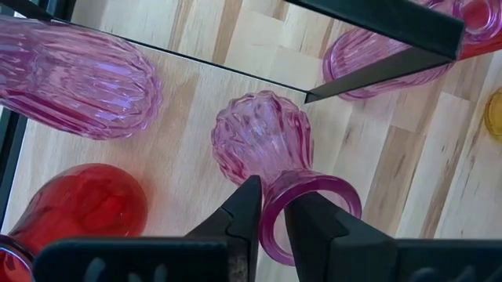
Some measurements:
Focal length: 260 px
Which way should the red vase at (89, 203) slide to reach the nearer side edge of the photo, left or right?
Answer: Left.
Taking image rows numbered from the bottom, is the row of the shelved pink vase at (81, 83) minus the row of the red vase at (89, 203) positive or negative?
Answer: Positive.
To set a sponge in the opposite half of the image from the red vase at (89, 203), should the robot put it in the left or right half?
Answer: Right.
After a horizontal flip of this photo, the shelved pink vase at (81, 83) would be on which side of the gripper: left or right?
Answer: Right.
